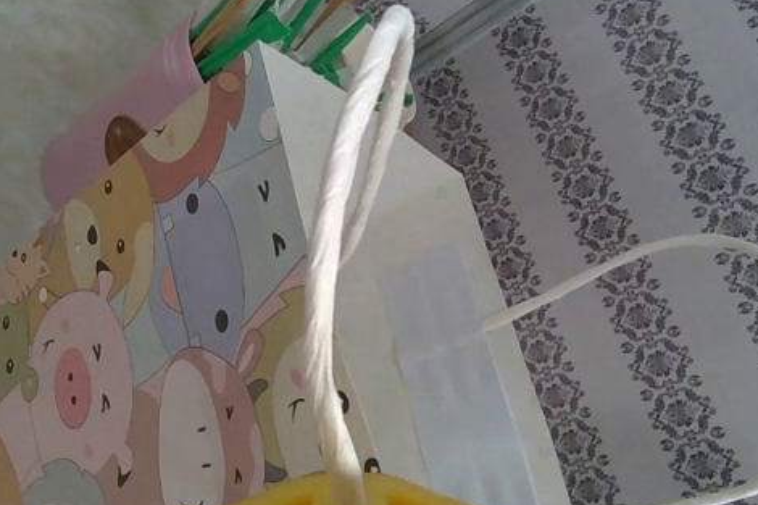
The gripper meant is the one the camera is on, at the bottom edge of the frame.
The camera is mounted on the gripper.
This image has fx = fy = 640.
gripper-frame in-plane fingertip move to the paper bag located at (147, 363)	left 2.3 in and down 1.3 in
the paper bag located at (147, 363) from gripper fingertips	4.2 in
